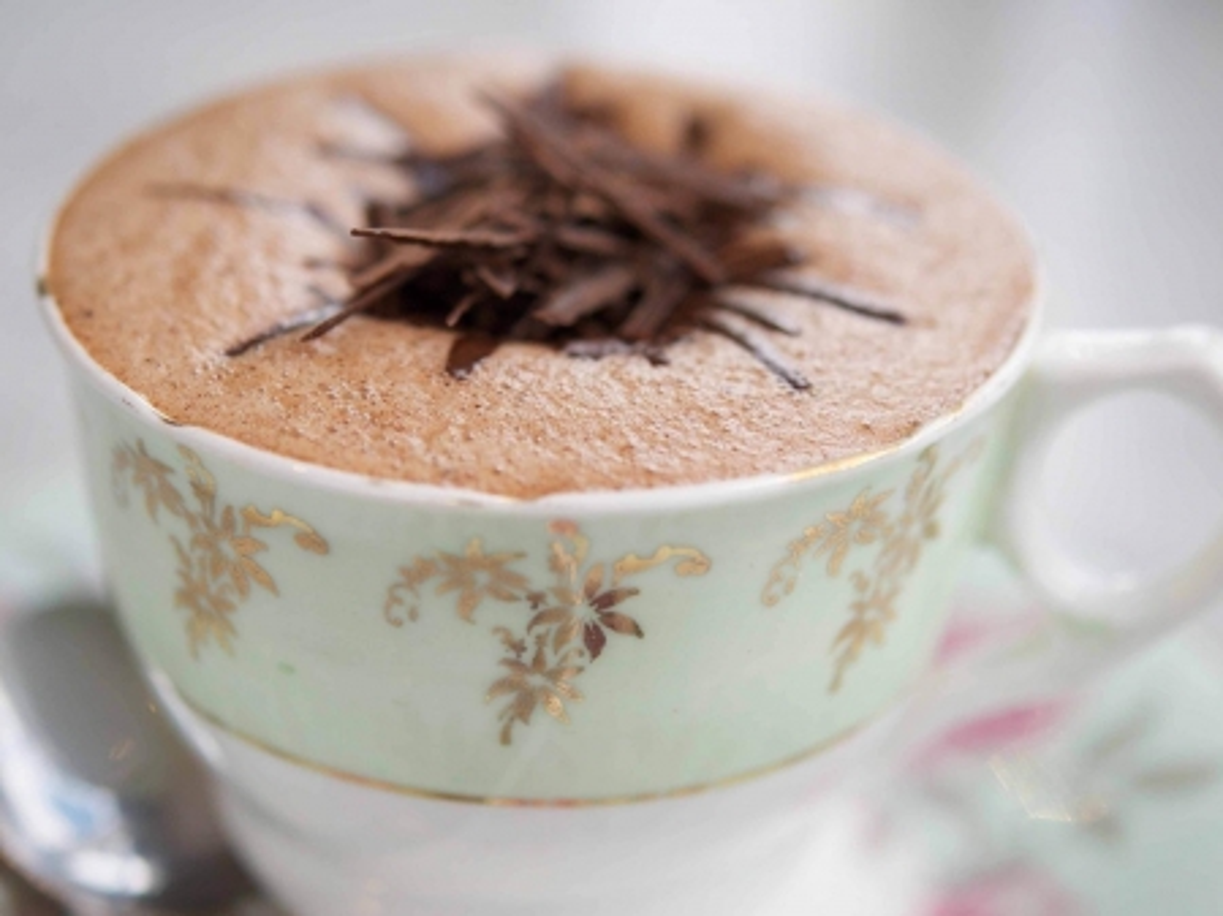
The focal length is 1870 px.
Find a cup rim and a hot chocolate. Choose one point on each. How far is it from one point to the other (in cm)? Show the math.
Cup rim: pixel (534, 504), depth ~ 13.7 cm
Hot chocolate: pixel (593, 384), depth ~ 15.1 cm
Gap across the image ~ 1.0 cm
Depth gap = 15.1 - 13.7 = 1.4 cm
Total distance = sqrt(gap across the image**2 + depth gap**2) = sqrt(1.0**2 + 1.4**2) = 1.7 cm
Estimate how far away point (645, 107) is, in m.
0.206
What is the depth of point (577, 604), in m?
0.142
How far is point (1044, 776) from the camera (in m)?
0.196
